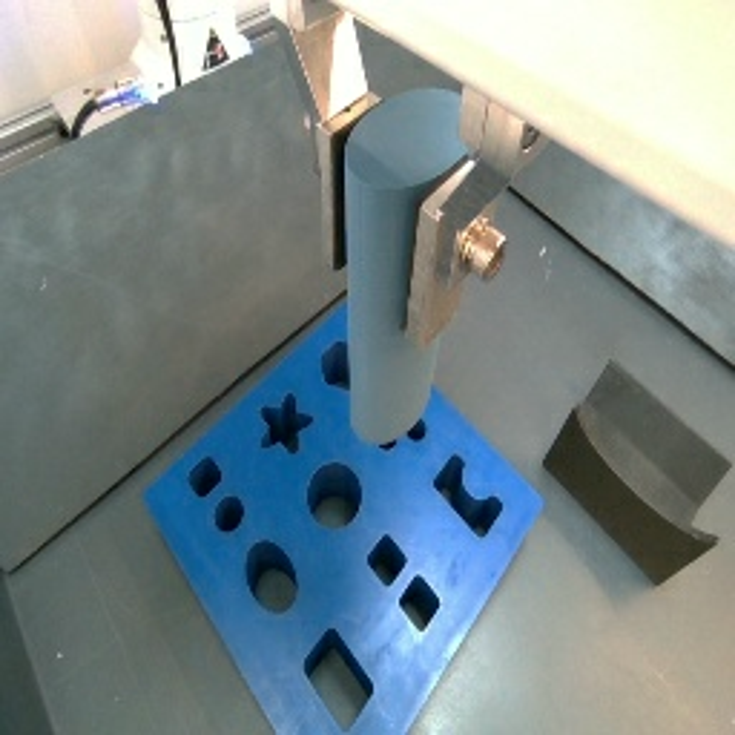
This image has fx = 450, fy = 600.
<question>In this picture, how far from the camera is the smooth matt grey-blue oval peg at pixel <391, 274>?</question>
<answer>6 inches</answer>
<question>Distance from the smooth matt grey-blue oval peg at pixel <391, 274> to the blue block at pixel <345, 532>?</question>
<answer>9 inches</answer>
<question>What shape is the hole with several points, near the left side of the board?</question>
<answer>a star</answer>
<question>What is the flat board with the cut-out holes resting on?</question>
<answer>a grey surface</answer>
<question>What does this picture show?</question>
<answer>A metal gripper holds a grey-blue peg above a blue board with variously shaped holes, with a dark curved block lying on the grey surface nearby.</answer>
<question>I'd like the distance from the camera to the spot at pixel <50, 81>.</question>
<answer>25 inches</answer>
